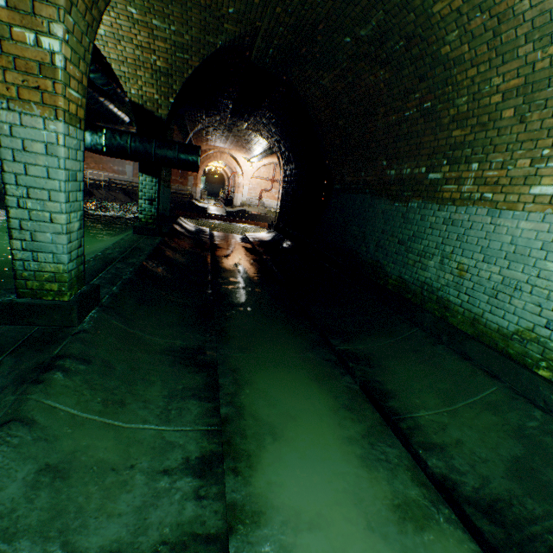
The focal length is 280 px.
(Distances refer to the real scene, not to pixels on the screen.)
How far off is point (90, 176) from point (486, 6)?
25.3 metres

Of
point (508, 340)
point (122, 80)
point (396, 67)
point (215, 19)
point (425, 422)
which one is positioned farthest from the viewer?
point (122, 80)

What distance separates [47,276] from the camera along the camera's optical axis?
255 centimetres

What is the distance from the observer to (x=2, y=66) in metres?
2.03

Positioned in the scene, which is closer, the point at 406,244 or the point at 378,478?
the point at 378,478

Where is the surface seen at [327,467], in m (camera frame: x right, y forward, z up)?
(0.41, 2.22, -1.53)

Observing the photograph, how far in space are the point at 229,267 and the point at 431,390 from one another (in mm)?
5431

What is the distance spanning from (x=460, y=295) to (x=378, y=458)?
2.46 metres

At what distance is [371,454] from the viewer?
2.40 m

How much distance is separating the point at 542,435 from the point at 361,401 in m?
1.54

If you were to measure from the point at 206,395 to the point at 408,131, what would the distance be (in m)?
5.09

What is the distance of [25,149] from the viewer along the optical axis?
222cm

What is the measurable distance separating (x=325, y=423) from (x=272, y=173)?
2652 centimetres

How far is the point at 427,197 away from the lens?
14.4ft

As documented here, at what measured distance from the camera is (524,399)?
275 centimetres

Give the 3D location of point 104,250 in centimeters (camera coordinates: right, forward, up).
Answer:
(-330, 531, 51)

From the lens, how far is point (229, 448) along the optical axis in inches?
87.8

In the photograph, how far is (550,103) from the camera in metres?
2.79

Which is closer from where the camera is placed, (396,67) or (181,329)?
(181,329)

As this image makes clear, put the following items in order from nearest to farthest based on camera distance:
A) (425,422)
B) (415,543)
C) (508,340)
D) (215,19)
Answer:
(415,543)
(425,422)
(508,340)
(215,19)

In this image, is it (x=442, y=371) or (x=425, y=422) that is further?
(x=442, y=371)

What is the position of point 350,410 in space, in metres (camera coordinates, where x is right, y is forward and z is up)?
(0.77, 2.88, -1.40)

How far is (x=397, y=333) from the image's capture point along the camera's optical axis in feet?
13.7
